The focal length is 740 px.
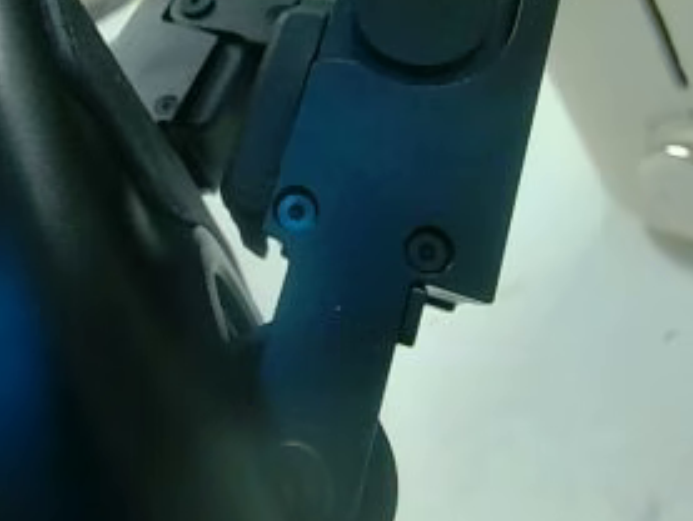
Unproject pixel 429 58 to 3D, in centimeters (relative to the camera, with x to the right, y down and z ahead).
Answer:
(0.6, -1.5, 5.7)

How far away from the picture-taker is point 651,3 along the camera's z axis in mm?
187

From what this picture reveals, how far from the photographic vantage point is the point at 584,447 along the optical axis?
0.239m

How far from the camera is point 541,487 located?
236 mm

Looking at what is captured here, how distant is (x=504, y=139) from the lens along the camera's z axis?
0.188ft

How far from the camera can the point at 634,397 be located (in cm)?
24.1

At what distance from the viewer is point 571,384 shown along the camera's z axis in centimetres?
25.4

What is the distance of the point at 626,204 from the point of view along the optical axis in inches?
10.05

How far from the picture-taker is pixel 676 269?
0.264 metres

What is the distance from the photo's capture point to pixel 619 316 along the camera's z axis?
0.263m

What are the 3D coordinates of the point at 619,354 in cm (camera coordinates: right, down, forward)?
(8.4, 2.7, 25.3)

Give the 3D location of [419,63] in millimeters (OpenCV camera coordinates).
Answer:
(6, -15, 57)
